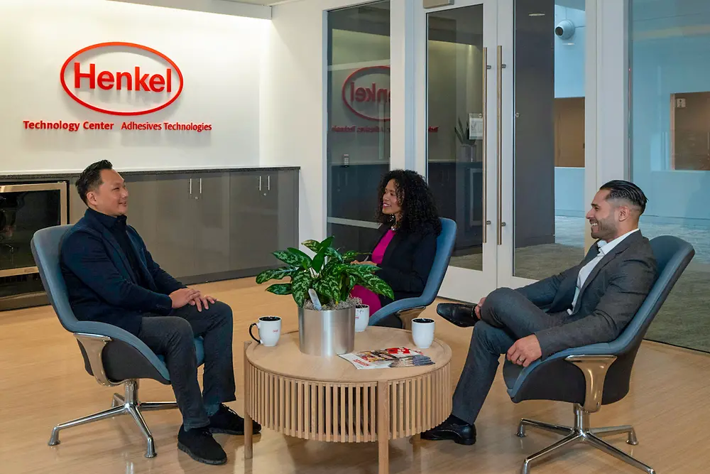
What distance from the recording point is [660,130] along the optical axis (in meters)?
5.79

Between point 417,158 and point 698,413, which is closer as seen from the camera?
point 698,413

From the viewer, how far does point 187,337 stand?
150 inches

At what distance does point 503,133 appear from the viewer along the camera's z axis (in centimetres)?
675

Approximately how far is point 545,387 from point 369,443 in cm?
96

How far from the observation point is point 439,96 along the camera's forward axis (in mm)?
7344

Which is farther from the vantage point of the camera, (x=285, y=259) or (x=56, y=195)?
(x=56, y=195)

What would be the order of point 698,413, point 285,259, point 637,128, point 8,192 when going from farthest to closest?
point 8,192
point 637,128
point 698,413
point 285,259

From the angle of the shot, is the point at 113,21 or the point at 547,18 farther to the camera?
the point at 113,21

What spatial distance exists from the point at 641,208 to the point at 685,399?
5.00 ft

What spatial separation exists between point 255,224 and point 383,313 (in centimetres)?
428

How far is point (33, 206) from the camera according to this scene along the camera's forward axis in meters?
7.13

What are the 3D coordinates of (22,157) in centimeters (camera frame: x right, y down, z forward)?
(-315, -75, 762)

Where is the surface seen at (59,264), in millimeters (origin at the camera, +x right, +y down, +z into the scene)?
(-1435, 131, 3906)

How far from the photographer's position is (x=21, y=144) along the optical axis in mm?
7605

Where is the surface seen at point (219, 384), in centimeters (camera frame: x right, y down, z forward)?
(-69, 75, 409)

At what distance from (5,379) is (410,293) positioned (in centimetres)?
263

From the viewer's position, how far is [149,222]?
7828 mm

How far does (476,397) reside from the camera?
3881 millimetres

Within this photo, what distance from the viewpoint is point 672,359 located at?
5535 millimetres

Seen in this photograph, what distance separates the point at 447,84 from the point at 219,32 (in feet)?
9.88

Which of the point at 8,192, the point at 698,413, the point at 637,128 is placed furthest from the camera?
the point at 8,192

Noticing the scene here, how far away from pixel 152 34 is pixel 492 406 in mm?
5735
